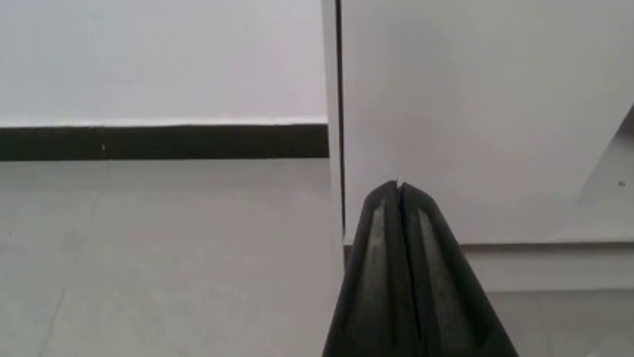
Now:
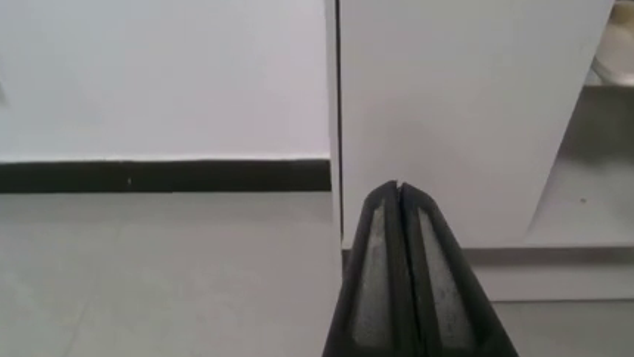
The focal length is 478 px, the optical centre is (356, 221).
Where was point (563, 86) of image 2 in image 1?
[628, 69]
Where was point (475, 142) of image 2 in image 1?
[508, 134]
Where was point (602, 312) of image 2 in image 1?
[630, 303]
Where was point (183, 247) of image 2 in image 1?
[167, 226]
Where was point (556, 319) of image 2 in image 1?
[580, 312]
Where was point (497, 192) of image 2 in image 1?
[528, 188]
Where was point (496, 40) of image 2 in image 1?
[548, 12]
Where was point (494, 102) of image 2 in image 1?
[537, 88]
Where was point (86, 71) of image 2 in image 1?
[37, 23]
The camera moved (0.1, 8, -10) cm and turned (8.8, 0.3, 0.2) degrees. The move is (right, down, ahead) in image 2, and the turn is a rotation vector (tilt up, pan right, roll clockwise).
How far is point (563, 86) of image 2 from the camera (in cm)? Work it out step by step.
Match in image 1: (628, 69)
Lens distortion: small
Corrected for the turn = (628, 69) rotated by (-8.8, -0.3, -0.2) degrees = (615, 146)
Parallax in y = 146 - 86 = 60 px
Pixels from centre = 146 - 221 = -75 px
Depth = (focal length × move down - pixels from centre × move ahead) / parallax = (478 × 8 - (-75) × (-10)) / 60 = (3824 - 750) / 60 = 3074 / 60 = 51.2 cm
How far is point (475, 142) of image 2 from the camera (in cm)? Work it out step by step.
Match in image 1: (508, 134)
Lens distortion: small
Corrected for the turn = (508, 134) rotated by (-8.8, -0.3, -0.2) degrees = (503, 208)
Parallax in y = 208 - 142 = 66 px
Pixels from centre = 208 - 221 = -13 px
Depth = (focal length × move down - pixels from centre × move ahead) / parallax = (478 × 8 - (-13) × (-10)) / 66 = (3824 - 130) / 66 = 3694 / 66 = 56.0 cm
